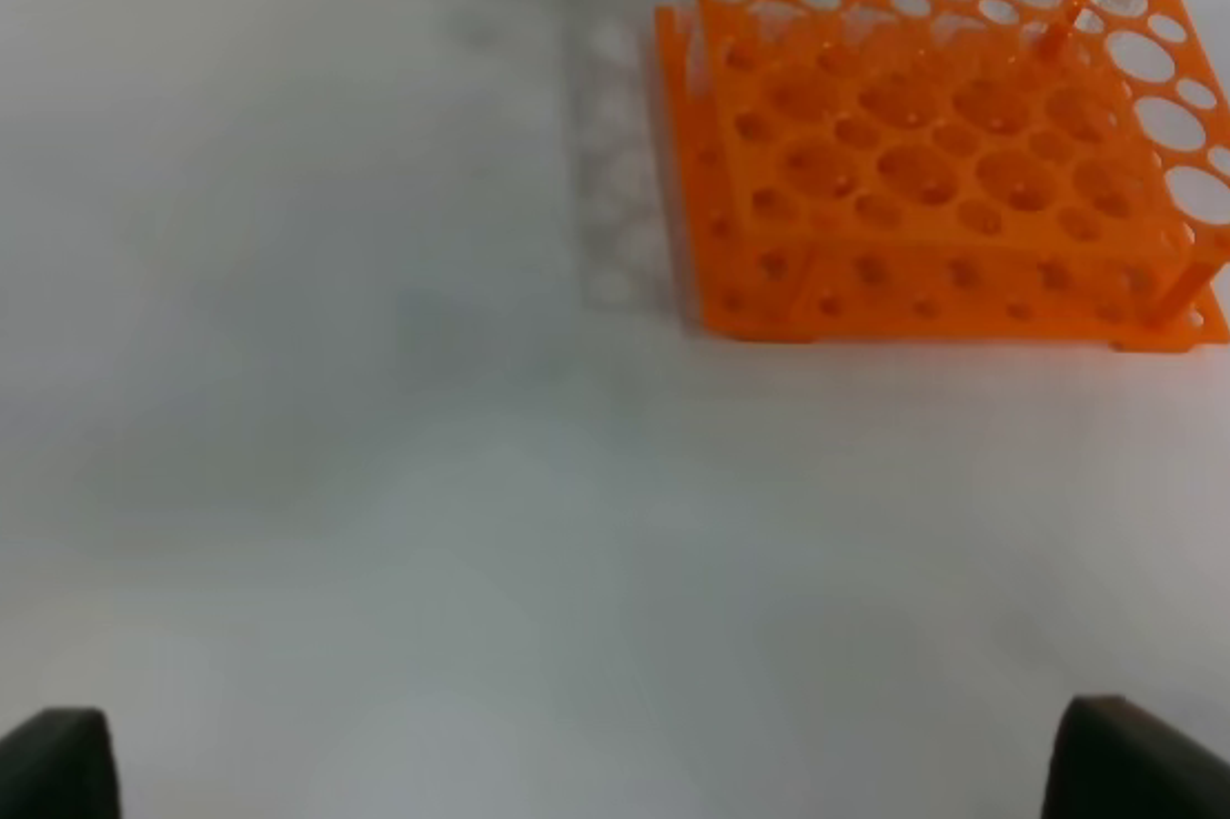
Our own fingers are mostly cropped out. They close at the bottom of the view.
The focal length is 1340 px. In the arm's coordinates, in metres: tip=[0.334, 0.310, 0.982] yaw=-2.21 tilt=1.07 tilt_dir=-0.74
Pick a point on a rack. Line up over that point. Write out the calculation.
Rack: at (940, 174)
Going straight down, the gripper lands: below the image
Gap right in the image: about 0.170 m
Gap up in the image: about 0.322 m
Image right, in the arm's axes = (cos(yaw), sin(yaw)) = (cos(-2.21), sin(-2.21)) = (-0.597, -0.803)
Image up, in the arm's axes = (-sin(yaw), cos(yaw)) = (0.803, -0.597)
Move = gap right * image right + gap up * image up = 0.170 * (-0.597, -0.803) + 0.322 * (0.803, -0.597) = (0.157, -0.329) m
Goal = tip + move = (0.334, 0.310) + (0.157, -0.329) = (0.491, -0.019) m
Distance to move = sqrt(0.157^2 + (-0.329)^2) = 0.365 m
Lined up before the move (within 0.02 m)? 0.365 >= 0.02, so no
